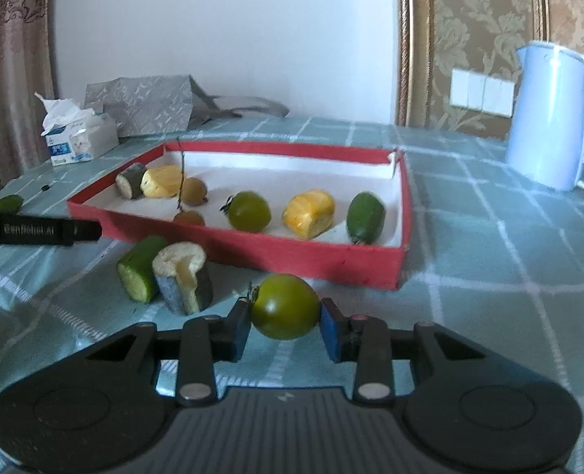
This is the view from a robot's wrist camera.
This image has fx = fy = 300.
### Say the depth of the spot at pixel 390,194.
~304 mm.

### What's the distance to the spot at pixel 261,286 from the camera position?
~137 mm.

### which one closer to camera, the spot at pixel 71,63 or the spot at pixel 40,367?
The spot at pixel 40,367.

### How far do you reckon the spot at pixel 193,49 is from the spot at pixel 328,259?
~843 mm.

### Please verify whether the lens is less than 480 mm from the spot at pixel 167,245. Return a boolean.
True

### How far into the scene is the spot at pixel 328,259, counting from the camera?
~193 mm.

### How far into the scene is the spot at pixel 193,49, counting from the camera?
~739 mm.

